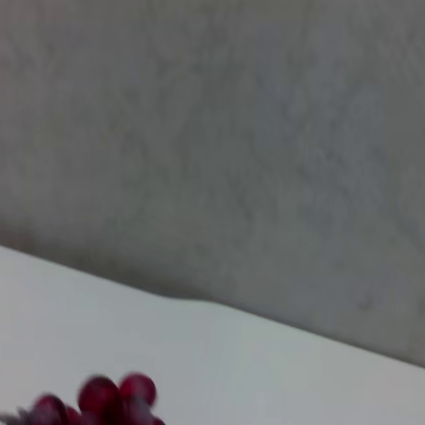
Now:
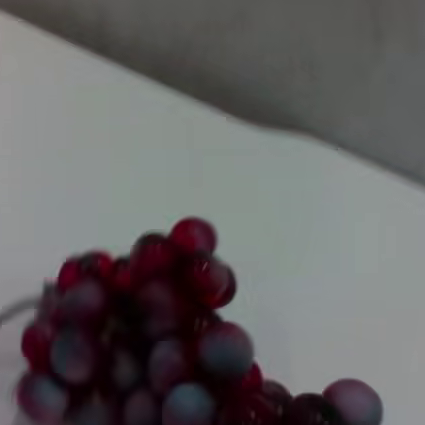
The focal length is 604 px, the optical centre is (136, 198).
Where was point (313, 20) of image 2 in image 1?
[195, 207]
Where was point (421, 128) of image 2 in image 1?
[297, 284]
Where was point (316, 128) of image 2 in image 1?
[216, 295]
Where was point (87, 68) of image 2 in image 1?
[16, 265]
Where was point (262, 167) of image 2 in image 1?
[173, 330]
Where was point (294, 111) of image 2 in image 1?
[196, 282]
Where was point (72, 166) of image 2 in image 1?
[3, 343]
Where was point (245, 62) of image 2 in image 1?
[149, 246]
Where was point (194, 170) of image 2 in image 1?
[113, 337]
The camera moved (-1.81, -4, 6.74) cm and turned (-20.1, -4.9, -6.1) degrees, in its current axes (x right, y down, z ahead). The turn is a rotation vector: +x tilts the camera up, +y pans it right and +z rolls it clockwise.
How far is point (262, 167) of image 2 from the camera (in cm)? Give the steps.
Same point in image 1: (173, 330)
Lens distortion: small
Corrected for the turn = (173, 330) rotated by (20.1, 4.9, 6.1) degrees = (222, 122)
Shift in y = 122 - 167 = -45 px
Pixels from centre = 122 - 198 = -76 px
Depth = (focal length * move down - pixels from centre * move ahead) / shift = (604 * (-4) - (-76) * 6.74) / (-45) = (-2416 - (-512.24)) / (-45) = -1903.76 / (-45) = 42.3 cm
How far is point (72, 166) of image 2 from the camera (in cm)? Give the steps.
Same point in image 1: (3, 343)
Lens distortion: small
Corrected for the turn = (3, 343) rotated by (20.1, 4.9, 6.1) degrees = (56, 116)
Shift in y = 116 - 166 = -50 px
Pixels from centre = 116 - 198 = -82 px
Depth = (focal length * move down - pixels from centre * move ahead) / shift = (604 * (-4) - (-82) * 6.74) / (-50) = (-2416 - (-552.68)) / (-50) = -1863.32 / (-50) = 37.3 cm
